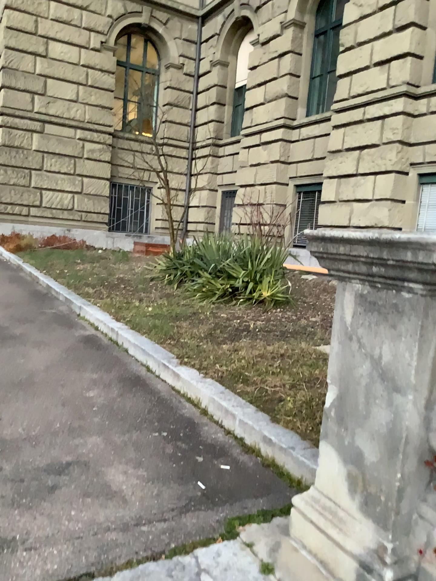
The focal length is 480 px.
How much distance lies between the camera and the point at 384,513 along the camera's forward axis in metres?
1.39

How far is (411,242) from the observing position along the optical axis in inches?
48.6

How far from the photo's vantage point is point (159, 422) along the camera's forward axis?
2564 millimetres

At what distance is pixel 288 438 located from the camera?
88.5 inches

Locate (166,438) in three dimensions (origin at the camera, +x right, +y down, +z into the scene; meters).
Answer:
(-0.25, 0.76, 2.38)

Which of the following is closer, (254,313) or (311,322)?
(311,322)

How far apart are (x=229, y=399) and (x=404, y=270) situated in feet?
5.25

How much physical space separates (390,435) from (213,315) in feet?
11.5

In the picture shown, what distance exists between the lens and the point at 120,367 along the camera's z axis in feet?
11.3

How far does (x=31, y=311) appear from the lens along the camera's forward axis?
494cm

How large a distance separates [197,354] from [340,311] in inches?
80.0

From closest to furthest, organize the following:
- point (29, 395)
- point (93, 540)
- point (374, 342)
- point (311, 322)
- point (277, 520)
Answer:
point (374, 342) < point (93, 540) < point (277, 520) < point (29, 395) < point (311, 322)

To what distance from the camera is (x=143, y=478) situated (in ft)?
6.48

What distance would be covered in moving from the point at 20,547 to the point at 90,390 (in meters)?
1.46

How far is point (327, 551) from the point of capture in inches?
58.2

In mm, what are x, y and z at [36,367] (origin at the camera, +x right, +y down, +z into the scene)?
(-1242, 574, 3301)

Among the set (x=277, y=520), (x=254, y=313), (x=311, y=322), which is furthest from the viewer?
(x=254, y=313)

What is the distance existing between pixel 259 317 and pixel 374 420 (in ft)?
10.5

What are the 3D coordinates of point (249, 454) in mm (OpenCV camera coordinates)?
(163, 847, 2396)

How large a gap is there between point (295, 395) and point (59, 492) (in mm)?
1341

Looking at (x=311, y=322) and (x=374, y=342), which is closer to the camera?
(x=374, y=342)

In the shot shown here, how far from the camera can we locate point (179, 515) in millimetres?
1734
